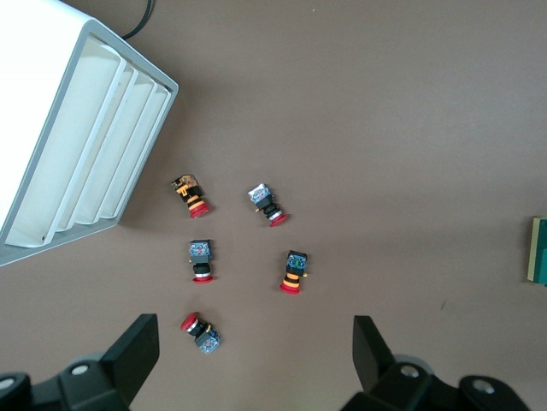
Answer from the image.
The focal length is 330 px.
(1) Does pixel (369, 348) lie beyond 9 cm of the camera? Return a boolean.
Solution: True
